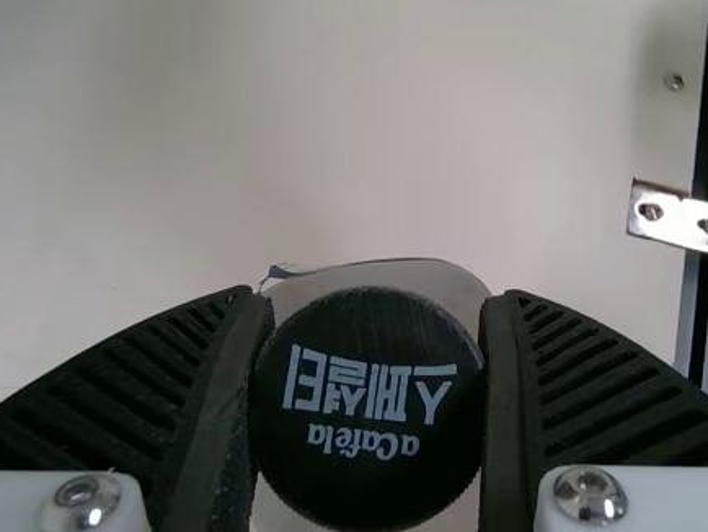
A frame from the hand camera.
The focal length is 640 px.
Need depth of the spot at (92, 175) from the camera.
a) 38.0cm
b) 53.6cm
a

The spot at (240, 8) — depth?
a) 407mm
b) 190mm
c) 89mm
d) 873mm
a

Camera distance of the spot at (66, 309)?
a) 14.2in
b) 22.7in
a

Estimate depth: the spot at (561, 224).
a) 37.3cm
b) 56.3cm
a

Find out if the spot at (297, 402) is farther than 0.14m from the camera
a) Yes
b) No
b

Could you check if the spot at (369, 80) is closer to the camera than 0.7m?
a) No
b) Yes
b

